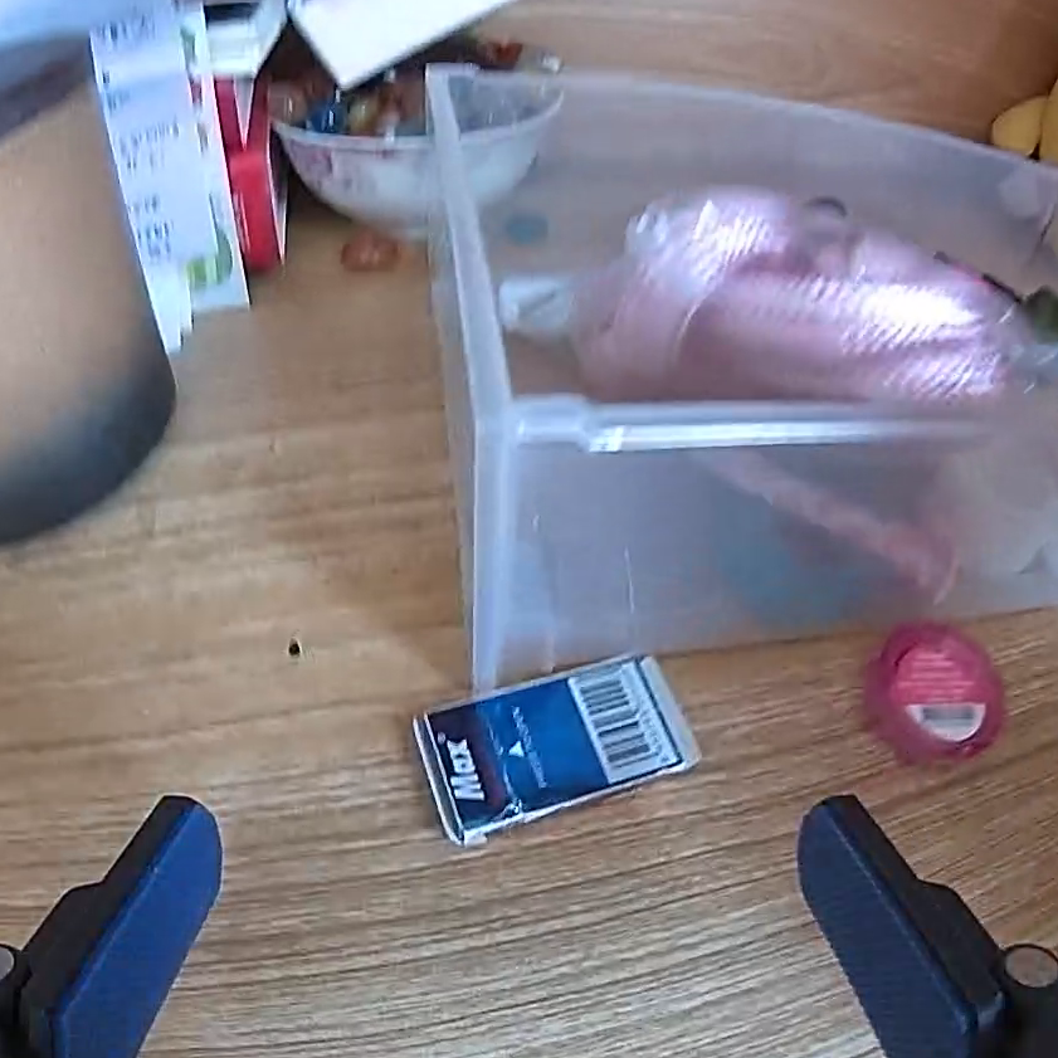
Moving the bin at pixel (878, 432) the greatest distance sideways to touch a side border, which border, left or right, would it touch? Left
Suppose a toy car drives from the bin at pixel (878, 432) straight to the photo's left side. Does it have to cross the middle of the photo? Yes
